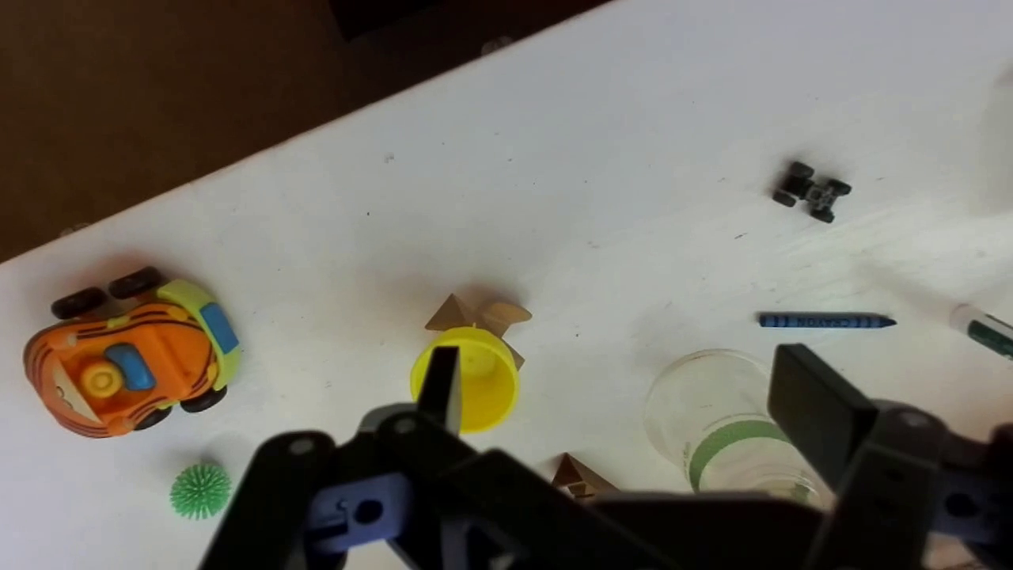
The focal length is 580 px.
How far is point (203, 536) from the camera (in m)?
0.453
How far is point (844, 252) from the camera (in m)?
0.359
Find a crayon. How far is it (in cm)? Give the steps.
Position in the image: (824, 321)
Edges: (756, 320), (893, 320)
Span in the image = 893 − 756 = 137 px
Physical span ≈ 8.6 cm
Depth = focal length × physical span / span in the image = 580 × 8.6 / 137 = 36.4 cm
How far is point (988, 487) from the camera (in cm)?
11.0
